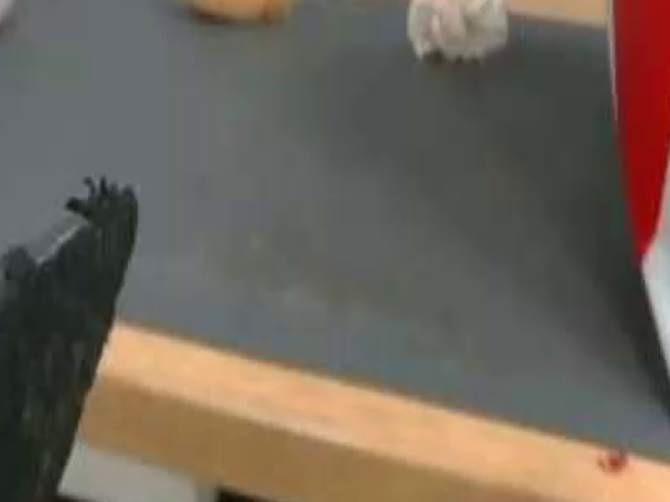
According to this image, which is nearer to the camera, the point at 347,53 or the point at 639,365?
the point at 639,365

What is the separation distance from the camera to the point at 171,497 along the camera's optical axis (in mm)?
1242

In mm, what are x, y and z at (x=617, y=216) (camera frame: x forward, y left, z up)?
(336, -122, 11)

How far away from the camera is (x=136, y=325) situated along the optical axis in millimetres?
272

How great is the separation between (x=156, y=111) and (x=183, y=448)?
19.6 centimetres

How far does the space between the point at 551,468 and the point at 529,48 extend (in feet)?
1.097

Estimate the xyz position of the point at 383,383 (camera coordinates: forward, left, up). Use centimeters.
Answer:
(24.8, -1.6, -3.0)

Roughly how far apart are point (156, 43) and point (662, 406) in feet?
1.155

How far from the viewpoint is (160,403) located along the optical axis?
0.247m

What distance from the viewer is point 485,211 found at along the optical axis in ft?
1.103

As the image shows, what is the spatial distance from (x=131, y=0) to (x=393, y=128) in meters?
0.240

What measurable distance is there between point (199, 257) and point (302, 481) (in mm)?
94

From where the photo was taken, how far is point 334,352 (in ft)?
0.852

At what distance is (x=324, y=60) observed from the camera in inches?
18.91

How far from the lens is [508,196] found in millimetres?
348

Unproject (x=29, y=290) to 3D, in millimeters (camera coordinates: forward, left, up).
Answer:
(99, 36, -3)

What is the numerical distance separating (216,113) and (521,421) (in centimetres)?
23.2

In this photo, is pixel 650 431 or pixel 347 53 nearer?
pixel 650 431

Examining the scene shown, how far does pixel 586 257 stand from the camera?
307 mm

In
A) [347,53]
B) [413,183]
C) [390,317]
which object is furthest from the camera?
[347,53]

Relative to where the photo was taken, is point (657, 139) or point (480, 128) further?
point (480, 128)

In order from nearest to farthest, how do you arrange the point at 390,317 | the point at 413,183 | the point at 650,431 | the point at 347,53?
the point at 650,431 < the point at 390,317 < the point at 413,183 < the point at 347,53

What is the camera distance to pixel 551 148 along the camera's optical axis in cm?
38.9
